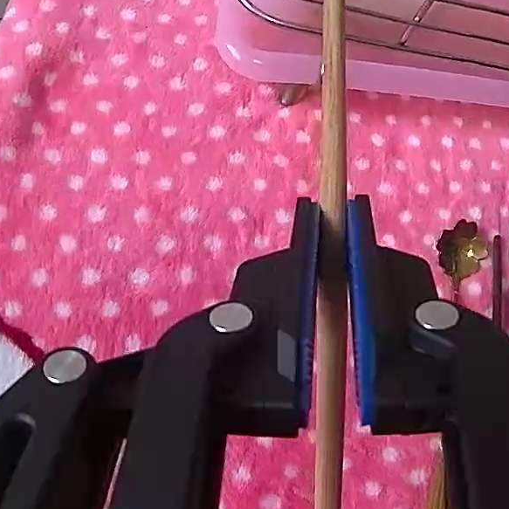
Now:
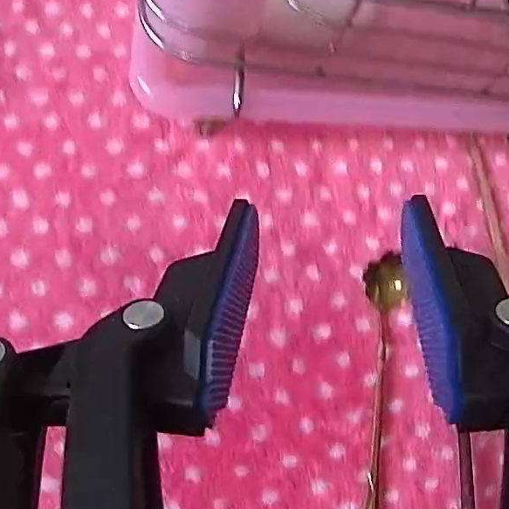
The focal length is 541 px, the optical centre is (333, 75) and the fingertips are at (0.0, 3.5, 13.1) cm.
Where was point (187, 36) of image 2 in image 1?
out of view
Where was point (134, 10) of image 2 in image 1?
out of view
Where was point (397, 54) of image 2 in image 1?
[472, 32]
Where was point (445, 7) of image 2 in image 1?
out of view
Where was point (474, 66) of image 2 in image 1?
out of view
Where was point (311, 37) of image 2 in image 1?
[395, 10]
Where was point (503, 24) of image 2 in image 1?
out of view
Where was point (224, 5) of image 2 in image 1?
out of view
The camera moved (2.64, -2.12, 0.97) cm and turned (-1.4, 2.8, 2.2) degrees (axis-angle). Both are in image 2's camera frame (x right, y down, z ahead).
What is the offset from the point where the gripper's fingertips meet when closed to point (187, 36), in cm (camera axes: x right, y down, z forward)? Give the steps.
In image 1: out of view, so can't triangulate
Depth ≈ 23.0 cm
Right of the camera ≈ -6.4 cm
Down from the camera ≈ -1.7 cm
Offset = (right, down, depth) − fingertips = (-6.4, -1.7, 23.0) − (0.0, 3.5, 13.1) = (-6.4, -5.2, 9.9) cm
Between the fingers? no
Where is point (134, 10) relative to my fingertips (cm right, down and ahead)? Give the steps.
In image 1: out of view, so can't triangulate
Depth ≈ 28.8 cm
Right of the camera ≈ -11.2 cm
Down from the camera ≈ -3.7 cm
Offset = (right, down, depth) − fingertips = (-11.2, -3.7, 28.8) − (0.0, 3.5, 13.1) = (-11.2, -7.2, 15.7) cm
Between the fingers? no
